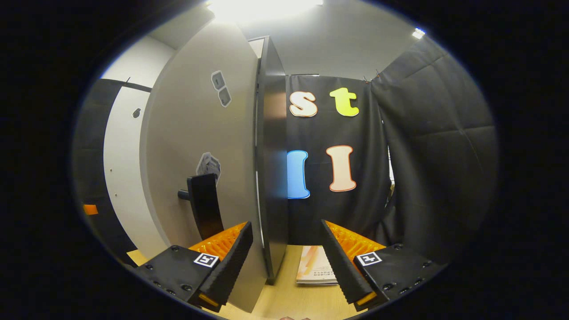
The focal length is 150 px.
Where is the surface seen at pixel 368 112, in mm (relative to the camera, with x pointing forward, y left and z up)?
(826, -587, 409)

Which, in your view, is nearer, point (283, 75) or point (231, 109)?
point (231, 109)

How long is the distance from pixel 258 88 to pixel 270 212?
0.36m

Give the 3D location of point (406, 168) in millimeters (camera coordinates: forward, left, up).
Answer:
(524, -615, -28)

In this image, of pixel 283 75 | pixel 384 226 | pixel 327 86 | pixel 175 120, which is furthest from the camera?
pixel 327 86

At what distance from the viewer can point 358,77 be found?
0.92 meters

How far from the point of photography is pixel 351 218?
0.78m

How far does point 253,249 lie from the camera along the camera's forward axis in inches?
10.77

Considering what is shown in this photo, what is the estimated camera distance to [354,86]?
2.868 ft

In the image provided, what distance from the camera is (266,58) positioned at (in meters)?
0.29

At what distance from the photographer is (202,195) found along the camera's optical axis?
0.338 ft

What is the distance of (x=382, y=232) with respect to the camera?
64.7cm

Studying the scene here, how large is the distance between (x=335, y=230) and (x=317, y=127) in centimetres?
82.7

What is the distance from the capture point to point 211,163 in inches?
6.51

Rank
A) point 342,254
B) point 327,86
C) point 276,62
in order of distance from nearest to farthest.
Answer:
point 342,254 → point 276,62 → point 327,86

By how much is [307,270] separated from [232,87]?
716mm

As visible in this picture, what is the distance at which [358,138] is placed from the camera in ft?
2.70

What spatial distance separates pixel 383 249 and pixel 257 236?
1.028ft

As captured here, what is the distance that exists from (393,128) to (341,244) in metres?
0.86

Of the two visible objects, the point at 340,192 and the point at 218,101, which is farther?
the point at 340,192

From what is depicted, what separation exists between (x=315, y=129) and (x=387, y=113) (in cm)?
49.8

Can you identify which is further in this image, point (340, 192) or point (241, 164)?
point (340, 192)

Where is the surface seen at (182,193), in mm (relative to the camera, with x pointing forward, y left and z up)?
(104, 97, -32)
